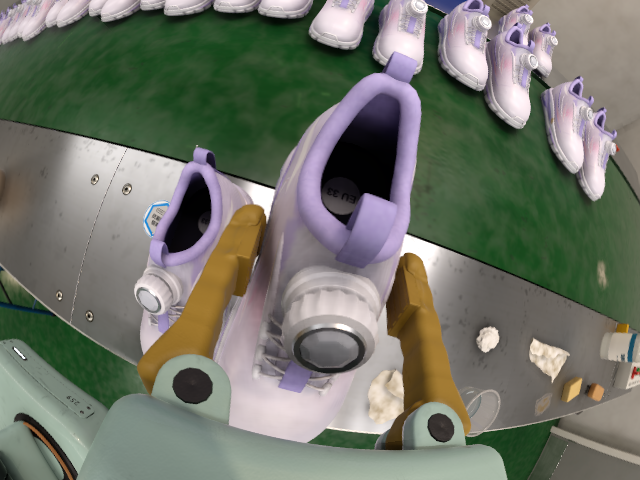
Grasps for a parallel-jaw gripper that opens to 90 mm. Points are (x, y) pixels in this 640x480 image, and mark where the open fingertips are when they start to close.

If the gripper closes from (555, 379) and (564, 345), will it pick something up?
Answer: No

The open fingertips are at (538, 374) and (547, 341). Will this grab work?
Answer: Yes

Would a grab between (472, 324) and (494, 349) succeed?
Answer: Yes

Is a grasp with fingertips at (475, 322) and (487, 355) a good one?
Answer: Yes

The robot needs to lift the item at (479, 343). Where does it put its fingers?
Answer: [[478, 358], [488, 318]]

